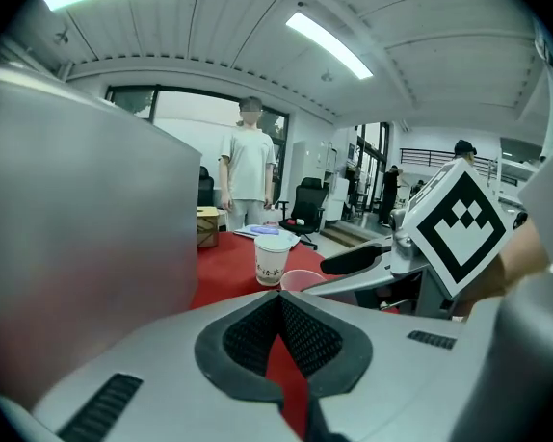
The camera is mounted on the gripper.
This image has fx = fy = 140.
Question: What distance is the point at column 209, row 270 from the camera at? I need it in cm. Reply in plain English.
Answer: In this image, the depth of the point at column 209, row 270 is roughly 30.1 cm.

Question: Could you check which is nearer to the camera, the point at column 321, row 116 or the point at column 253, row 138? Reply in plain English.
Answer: Between the point at column 321, row 116 and the point at column 253, row 138, the one more in the foreground is the point at column 253, row 138.

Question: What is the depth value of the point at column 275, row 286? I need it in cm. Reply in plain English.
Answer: Relative to the camera, the point at column 275, row 286 sits at a depth of 27.9 cm.

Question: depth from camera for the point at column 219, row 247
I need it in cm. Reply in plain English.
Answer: The range from the camera to the point at column 219, row 247 is 41.5 cm.

